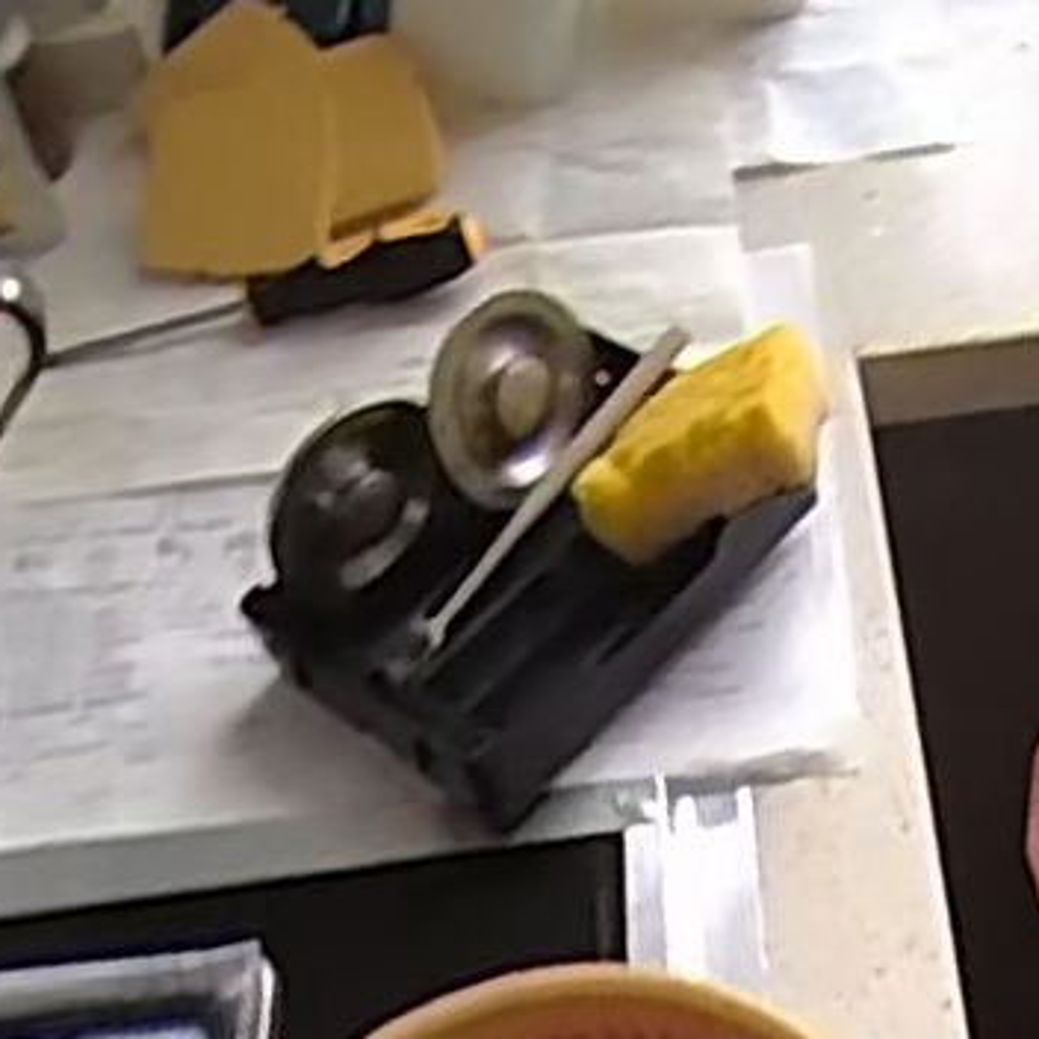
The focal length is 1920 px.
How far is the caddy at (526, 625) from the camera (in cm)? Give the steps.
Endpoints: (634, 352), (321, 705)
True size ≈ 17.6 cm
Apparent size = √((634 − 321)² + (705 − 352)²) = 472 px
Depth = focal length × true size ÷ apparent size = 1920 × 17.6 ÷ 472 = 71.6 cm
